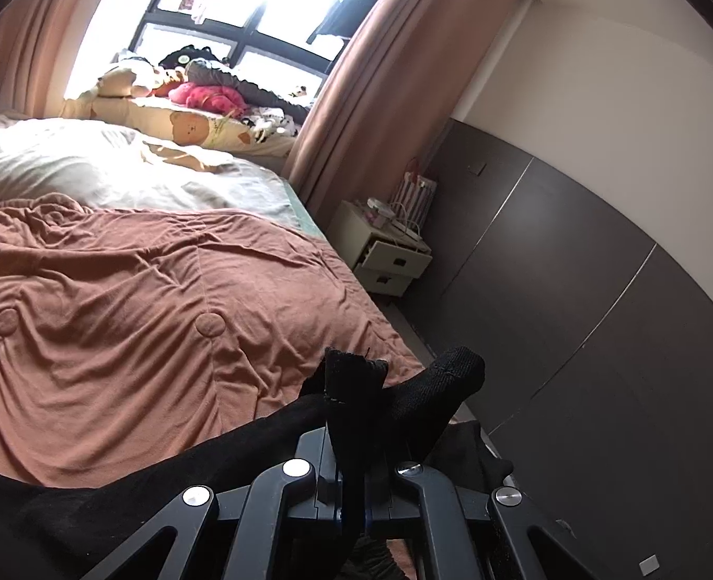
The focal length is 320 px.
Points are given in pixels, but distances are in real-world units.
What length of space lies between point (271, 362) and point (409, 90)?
56.57 inches

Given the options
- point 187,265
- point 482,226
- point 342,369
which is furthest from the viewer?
point 482,226

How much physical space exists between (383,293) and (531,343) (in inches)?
30.18

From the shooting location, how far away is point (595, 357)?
930mm

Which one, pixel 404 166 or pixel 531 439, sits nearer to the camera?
pixel 531 439

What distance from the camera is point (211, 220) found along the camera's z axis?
73.3 centimetres

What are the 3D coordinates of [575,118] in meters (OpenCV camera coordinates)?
(0.968, -0.787, 1.027)

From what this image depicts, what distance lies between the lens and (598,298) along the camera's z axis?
948 millimetres

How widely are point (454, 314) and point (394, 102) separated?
1.06 m

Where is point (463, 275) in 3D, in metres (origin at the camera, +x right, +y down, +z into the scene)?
(0.502, -0.072, 1.452)

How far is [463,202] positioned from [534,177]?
1.276 ft

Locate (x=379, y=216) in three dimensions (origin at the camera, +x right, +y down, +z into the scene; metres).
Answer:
(0.101, -0.325, 1.395)

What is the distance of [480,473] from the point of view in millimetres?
401

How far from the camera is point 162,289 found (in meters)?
0.49

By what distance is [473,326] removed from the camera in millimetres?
1382

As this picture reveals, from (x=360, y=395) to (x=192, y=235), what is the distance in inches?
26.61

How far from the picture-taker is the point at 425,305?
160.9 centimetres

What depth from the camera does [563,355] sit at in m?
1.04

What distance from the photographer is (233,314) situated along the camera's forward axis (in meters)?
0.52

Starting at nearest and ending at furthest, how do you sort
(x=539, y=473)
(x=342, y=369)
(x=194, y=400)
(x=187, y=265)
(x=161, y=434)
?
1. (x=342, y=369)
2. (x=161, y=434)
3. (x=194, y=400)
4. (x=187, y=265)
5. (x=539, y=473)

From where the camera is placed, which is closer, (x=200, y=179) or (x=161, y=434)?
(x=161, y=434)

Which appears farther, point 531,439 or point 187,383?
point 531,439

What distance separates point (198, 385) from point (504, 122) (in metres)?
1.65
